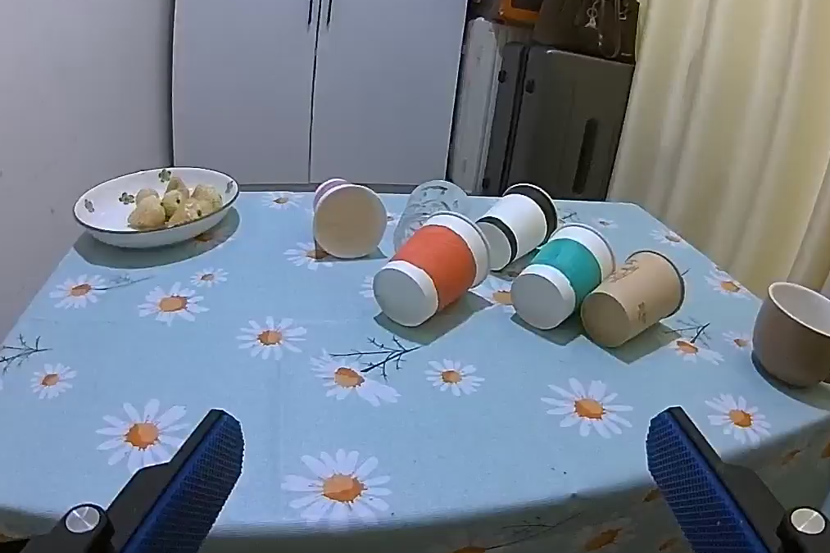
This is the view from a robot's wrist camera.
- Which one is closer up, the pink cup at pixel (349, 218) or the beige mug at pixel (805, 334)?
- Closer: the beige mug
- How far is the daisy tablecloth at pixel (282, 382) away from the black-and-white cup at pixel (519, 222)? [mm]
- Roughly 290 mm.
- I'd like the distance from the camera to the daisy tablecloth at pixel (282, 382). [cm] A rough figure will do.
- The daisy tablecloth at pixel (282, 382) sits about 33 cm away.
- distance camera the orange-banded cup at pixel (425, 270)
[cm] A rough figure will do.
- The camera is 40 cm from the orange-banded cup at pixel (425, 270).
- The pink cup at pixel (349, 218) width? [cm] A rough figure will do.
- My estimate is 7 cm.
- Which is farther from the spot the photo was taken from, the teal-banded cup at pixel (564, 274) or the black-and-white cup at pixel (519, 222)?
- The black-and-white cup, by depth.
